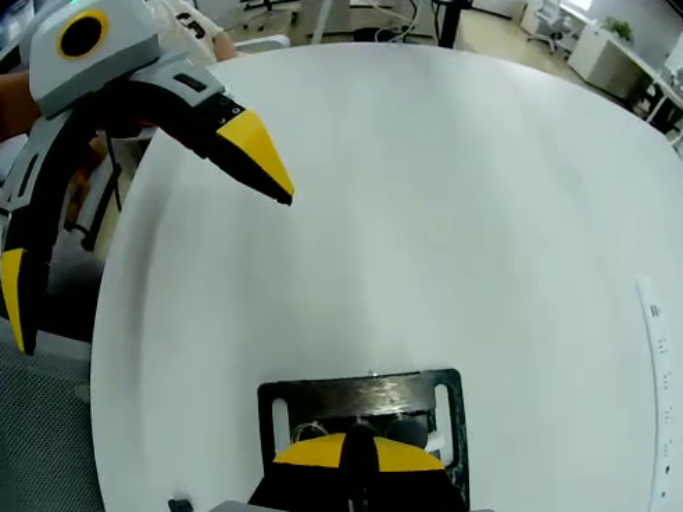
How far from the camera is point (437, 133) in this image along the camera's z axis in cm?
29.4

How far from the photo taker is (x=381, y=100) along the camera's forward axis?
32.4 centimetres

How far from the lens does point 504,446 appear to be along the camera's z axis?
15.7cm

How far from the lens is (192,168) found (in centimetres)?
28.6

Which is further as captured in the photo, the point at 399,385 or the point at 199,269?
the point at 199,269

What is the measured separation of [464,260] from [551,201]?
14.3 cm

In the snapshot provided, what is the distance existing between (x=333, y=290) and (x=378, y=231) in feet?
0.203

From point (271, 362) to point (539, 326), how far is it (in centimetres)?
21.2

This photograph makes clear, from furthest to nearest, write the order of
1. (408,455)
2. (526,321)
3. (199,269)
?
1. (199,269)
2. (526,321)
3. (408,455)

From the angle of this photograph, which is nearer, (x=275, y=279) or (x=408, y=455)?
(x=408, y=455)

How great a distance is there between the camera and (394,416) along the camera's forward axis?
135 mm

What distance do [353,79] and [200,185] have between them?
24.0cm

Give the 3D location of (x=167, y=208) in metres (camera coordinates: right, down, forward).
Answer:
(-0.177, -0.054, 0.262)

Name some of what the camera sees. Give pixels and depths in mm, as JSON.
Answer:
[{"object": "vise", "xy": [297, 405], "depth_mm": 140}]

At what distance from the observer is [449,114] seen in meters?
0.313

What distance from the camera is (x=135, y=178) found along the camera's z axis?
0.291 m

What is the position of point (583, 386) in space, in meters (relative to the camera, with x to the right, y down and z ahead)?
(0.207, 0.103, 0.170)

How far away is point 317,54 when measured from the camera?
39.5 cm
